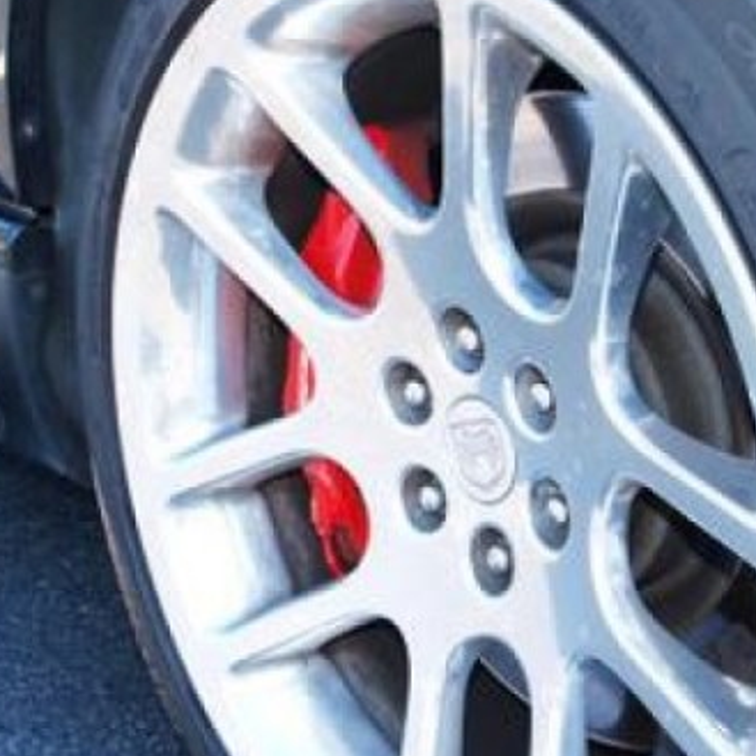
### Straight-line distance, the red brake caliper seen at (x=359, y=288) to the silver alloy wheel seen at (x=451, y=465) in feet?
0.6 feet

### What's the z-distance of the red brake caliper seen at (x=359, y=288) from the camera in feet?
5.5 feet

